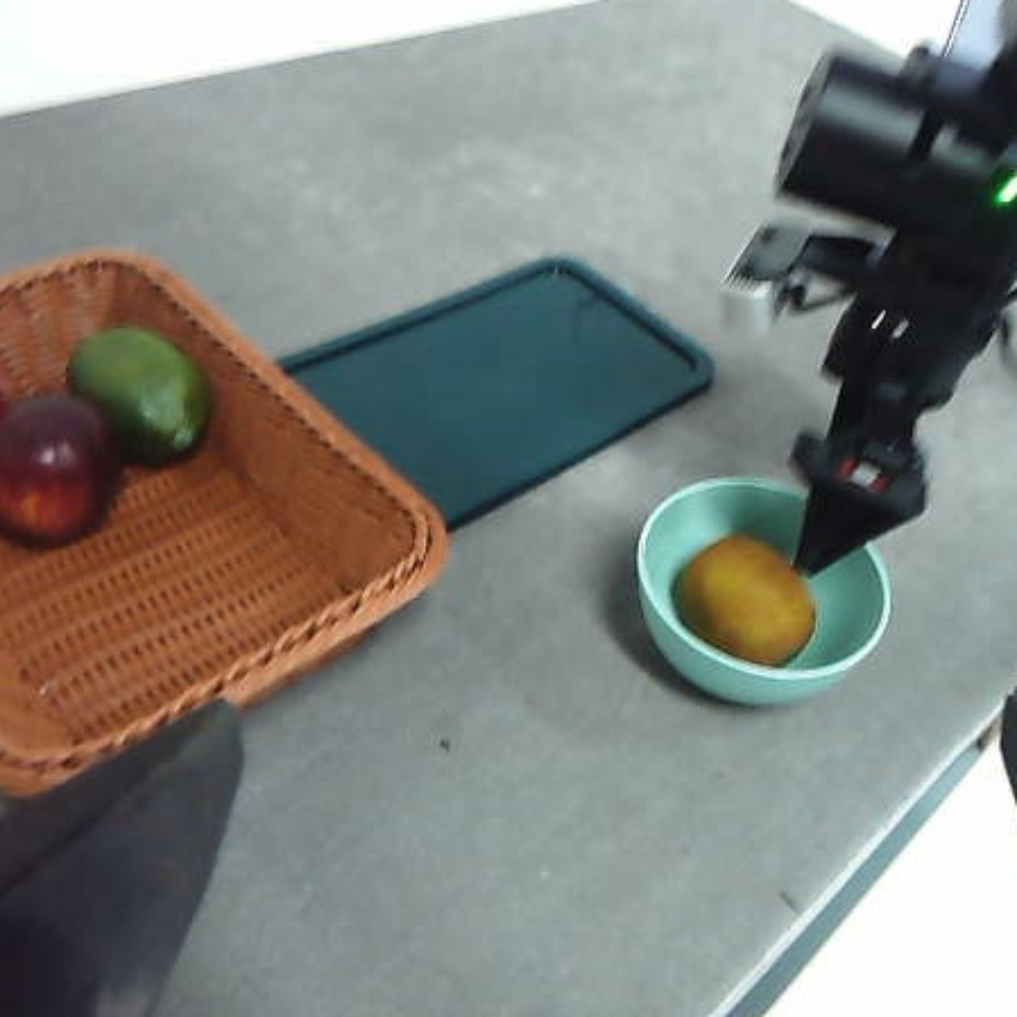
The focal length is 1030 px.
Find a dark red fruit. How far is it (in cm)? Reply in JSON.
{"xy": [39, 467], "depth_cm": 45.0}
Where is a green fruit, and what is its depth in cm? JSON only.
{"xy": [143, 388], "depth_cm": 49.5}
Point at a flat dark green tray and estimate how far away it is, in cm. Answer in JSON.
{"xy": [501, 379], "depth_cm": 63.3}
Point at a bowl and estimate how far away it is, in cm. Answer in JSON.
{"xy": [764, 687], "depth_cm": 46.1}
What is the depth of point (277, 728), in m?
0.442
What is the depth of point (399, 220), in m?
0.748
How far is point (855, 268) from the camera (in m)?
0.443
